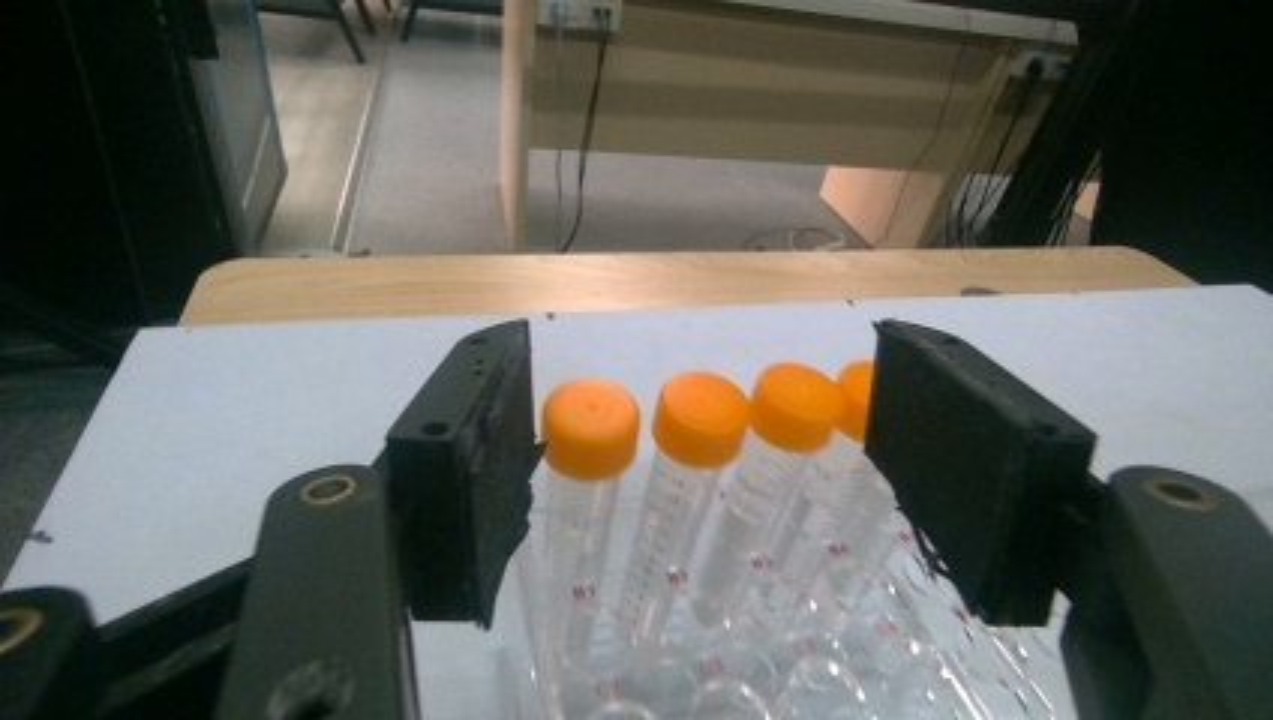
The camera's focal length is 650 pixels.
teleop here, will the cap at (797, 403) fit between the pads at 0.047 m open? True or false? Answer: true
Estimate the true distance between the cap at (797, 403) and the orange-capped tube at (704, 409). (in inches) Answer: 0.9 in
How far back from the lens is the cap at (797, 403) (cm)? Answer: 14.7 cm
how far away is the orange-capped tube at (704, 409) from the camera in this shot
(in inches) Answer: 5.6 in
